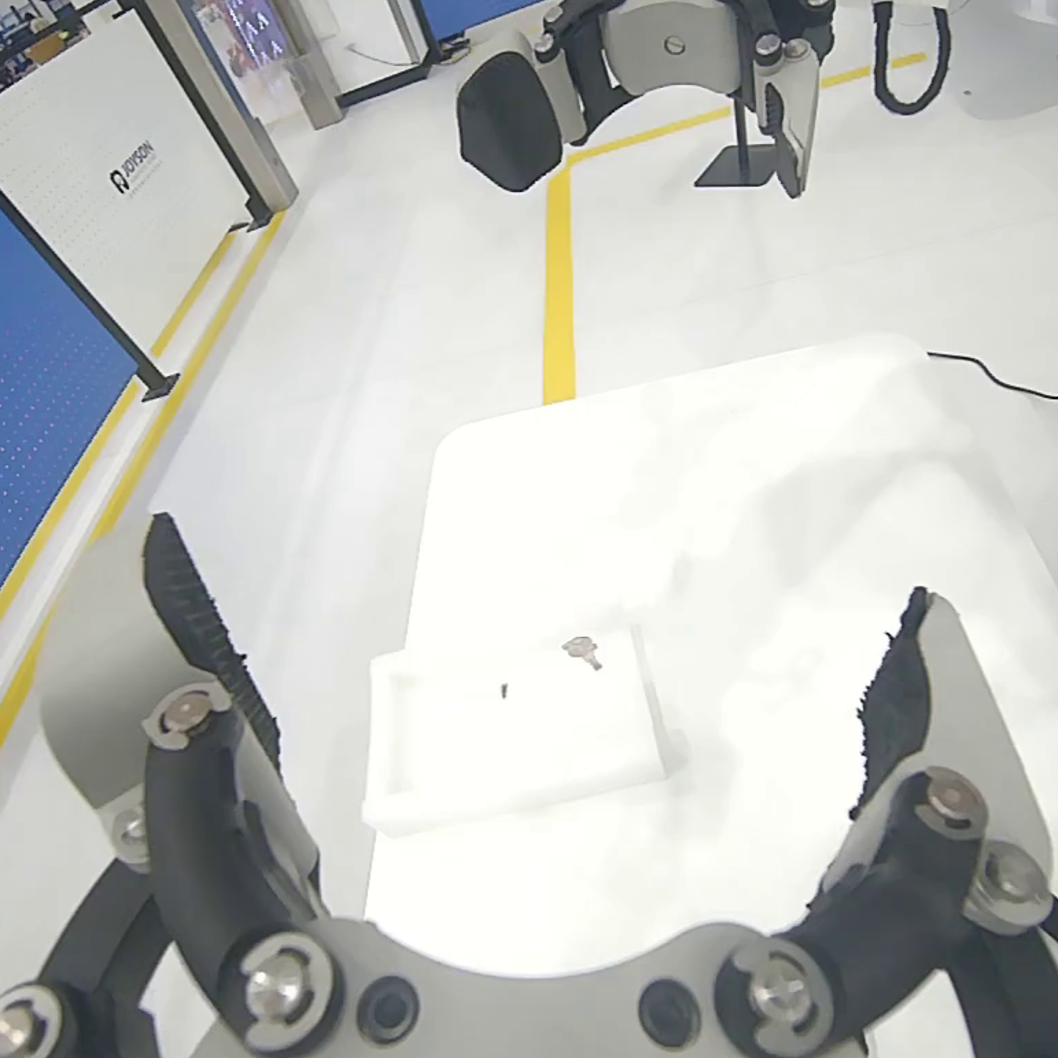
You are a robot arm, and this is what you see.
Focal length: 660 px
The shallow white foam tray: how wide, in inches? 5.6 inches
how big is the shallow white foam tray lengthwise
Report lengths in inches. 10.0 inches
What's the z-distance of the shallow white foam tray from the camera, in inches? 23.2 inches
